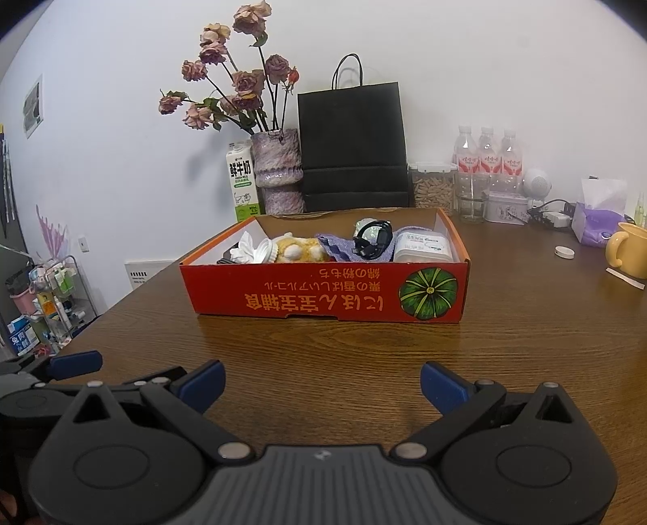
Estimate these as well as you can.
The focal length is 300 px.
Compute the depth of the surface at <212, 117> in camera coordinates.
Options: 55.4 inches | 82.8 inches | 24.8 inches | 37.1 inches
24.8 inches

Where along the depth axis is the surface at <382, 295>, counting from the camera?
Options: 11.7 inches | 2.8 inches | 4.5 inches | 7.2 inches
11.7 inches

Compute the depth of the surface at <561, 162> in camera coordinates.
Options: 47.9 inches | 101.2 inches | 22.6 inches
22.6 inches

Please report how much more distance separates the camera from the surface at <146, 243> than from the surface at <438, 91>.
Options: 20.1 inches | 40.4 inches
20.1 inches

